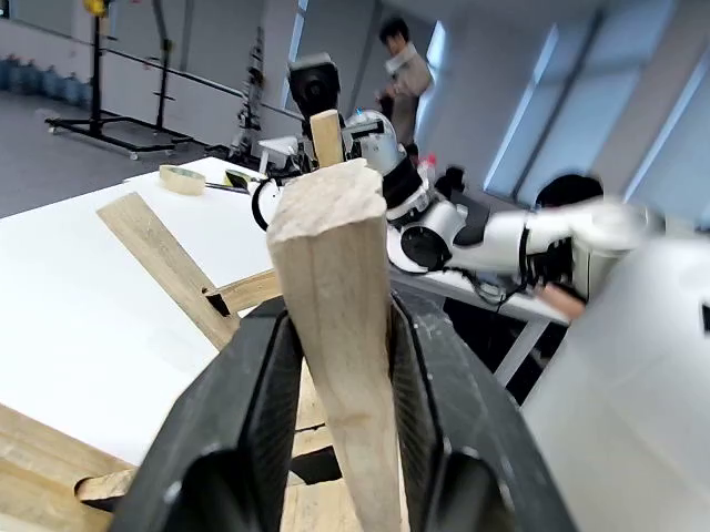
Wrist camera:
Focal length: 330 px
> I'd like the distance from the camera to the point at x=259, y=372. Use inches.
2.5 in
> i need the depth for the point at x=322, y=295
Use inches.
3.1 in
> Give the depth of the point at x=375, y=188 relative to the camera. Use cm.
8.2 cm
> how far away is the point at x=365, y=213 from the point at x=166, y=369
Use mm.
397 mm
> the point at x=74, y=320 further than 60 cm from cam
no
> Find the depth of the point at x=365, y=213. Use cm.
7.2 cm
